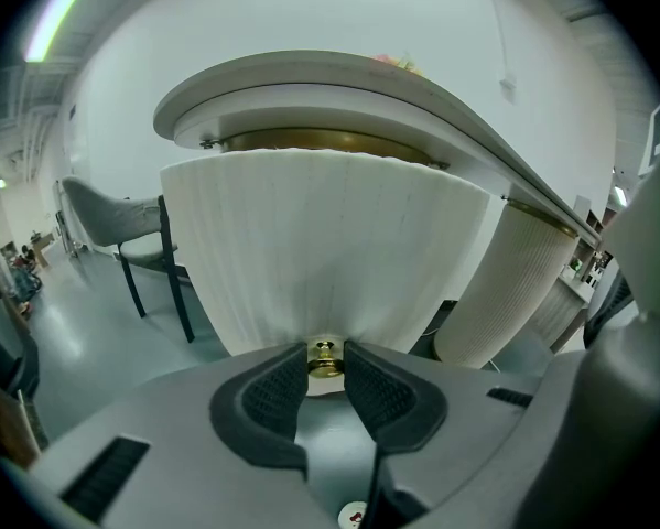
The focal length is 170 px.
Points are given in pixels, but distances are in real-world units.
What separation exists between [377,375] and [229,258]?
0.315ft

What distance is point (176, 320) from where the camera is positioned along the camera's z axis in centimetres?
69.6

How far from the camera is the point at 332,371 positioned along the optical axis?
99mm

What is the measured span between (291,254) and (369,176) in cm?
4.7

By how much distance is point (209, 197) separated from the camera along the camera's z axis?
0.063 metres

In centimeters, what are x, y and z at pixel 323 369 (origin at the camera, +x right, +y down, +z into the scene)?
(-0.4, 6.9, 9.9)

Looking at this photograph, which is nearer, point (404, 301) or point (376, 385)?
point (376, 385)

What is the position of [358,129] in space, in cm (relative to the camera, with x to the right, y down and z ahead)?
(2.8, -12.8, 13.1)

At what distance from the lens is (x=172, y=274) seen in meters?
0.511

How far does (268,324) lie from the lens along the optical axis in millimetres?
99

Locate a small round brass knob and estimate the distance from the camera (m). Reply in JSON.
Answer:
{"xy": [324, 365], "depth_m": 0.099}

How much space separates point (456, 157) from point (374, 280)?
19.3 centimetres

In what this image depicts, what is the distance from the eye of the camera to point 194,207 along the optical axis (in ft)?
0.219

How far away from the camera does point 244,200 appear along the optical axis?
62mm

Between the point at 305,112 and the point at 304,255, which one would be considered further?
the point at 305,112

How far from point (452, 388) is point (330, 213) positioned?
3.18 inches

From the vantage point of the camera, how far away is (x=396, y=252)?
7.7 cm
